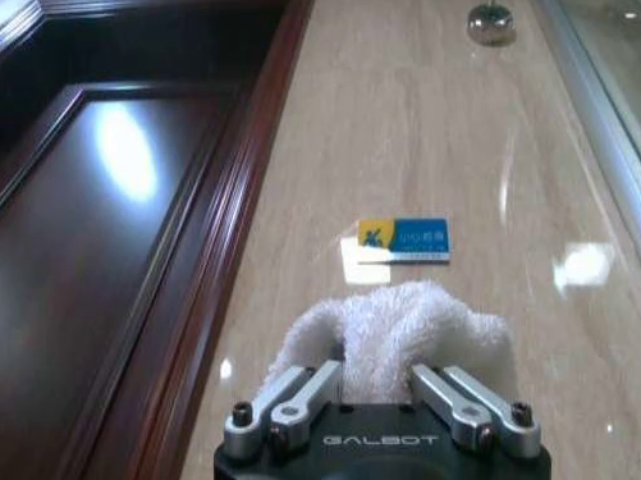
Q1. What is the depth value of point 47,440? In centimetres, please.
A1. Around 55 centimetres.

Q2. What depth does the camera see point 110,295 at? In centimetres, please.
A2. Around 68 centimetres.

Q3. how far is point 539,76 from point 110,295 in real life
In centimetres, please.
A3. About 77 centimetres.

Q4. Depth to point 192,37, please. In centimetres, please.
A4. It's roughly 110 centimetres from the lens.

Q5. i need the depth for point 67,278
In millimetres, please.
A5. About 717 millimetres.

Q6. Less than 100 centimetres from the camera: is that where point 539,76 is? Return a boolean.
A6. true

